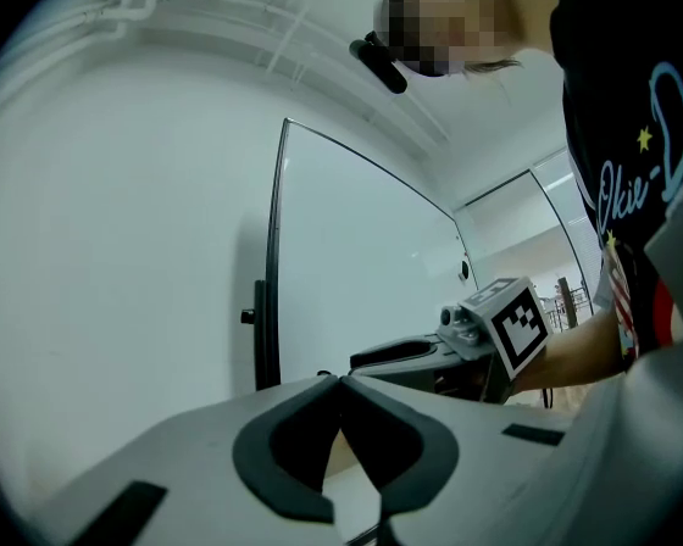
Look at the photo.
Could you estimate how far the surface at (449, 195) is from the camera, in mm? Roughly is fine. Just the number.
2071

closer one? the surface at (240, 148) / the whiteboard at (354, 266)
whiteboard at (354, 266)

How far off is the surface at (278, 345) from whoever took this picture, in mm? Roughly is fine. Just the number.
267

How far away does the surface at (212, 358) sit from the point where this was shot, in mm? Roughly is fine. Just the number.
413

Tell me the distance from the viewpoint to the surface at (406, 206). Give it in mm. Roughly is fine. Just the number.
711

